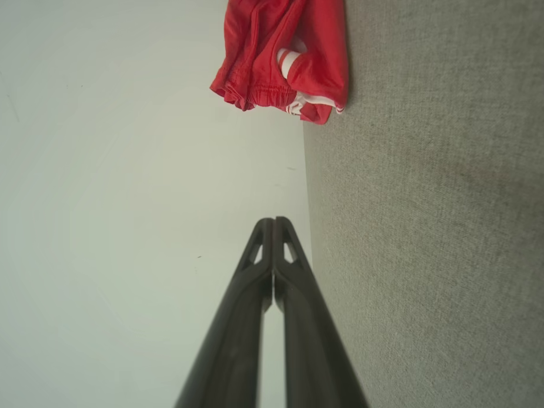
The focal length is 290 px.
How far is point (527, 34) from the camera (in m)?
0.080
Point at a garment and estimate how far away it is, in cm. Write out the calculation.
Location: (284, 43)
Endpoints: (225, 54), (347, 54)
Size in pixels = 347 - 225 = 122 px
True size ≈ 8.4 cm
Depth = focal length · true size / size in pixels = 290 · 8.4 / 122 = 20.0 cm
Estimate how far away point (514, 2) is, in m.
0.081
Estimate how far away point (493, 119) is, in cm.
9.6
